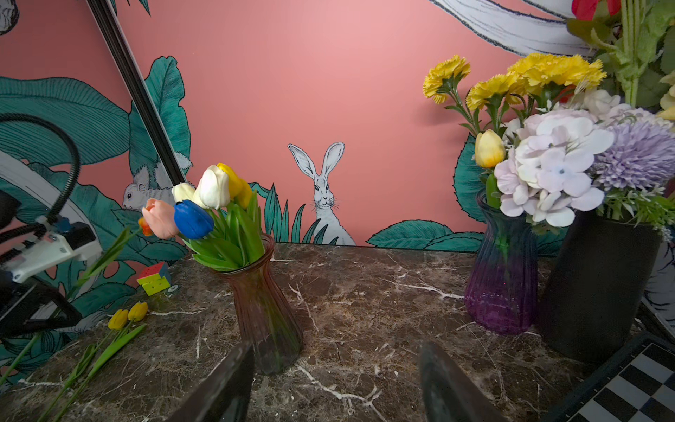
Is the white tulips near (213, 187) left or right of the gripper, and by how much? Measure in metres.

left 0.144

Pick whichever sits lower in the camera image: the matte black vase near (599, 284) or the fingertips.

The fingertips

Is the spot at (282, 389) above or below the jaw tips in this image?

Below

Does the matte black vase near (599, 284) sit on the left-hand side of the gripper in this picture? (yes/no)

No

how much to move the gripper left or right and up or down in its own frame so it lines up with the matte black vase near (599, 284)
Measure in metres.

right 0.339 / down 0.119

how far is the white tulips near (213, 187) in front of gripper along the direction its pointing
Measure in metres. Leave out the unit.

0.198

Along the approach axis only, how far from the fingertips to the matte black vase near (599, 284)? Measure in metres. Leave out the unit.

0.174

